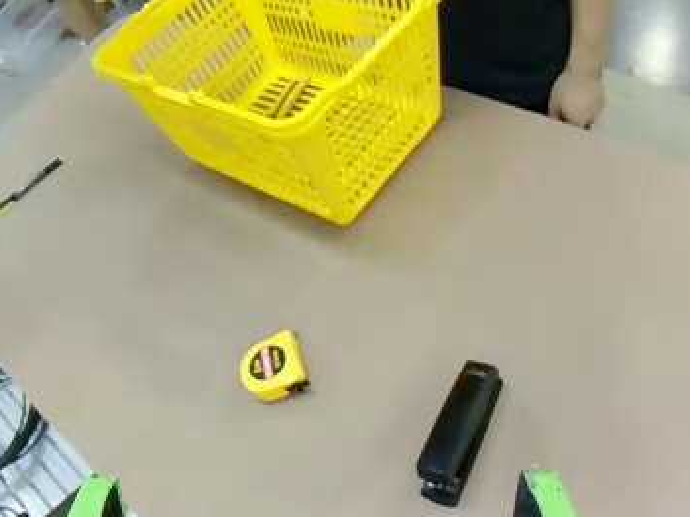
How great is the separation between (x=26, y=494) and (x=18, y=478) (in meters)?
0.032

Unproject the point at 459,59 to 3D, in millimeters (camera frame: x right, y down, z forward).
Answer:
(169, -291, 1014)

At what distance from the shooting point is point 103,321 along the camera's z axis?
0.787 m

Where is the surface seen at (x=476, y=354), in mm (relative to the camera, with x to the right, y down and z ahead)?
(118, 86, 630)

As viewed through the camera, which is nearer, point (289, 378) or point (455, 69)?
point (289, 378)

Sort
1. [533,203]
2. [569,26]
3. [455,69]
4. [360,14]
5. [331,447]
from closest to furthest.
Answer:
1. [331,447]
2. [533,203]
3. [360,14]
4. [569,26]
5. [455,69]

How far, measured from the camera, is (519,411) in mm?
585

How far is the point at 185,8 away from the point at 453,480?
0.639m

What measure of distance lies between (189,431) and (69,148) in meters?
0.562

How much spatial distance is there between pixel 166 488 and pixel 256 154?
1.122 ft

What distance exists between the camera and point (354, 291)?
71.1 centimetres

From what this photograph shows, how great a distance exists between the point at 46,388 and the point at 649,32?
2160 mm

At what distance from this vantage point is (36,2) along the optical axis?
3.366 meters

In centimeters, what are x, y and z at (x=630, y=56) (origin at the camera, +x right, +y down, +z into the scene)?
(92.6, -65.3, 212.7)

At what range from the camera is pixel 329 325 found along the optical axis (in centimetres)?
69.5

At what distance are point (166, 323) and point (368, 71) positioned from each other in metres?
0.347

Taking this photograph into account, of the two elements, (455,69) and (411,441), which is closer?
(411,441)

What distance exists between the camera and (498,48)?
3.178 ft

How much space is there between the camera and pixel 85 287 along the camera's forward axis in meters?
0.831

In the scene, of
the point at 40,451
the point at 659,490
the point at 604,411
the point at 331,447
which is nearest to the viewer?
the point at 659,490

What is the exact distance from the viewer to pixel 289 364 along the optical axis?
650 mm

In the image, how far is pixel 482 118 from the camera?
800 millimetres
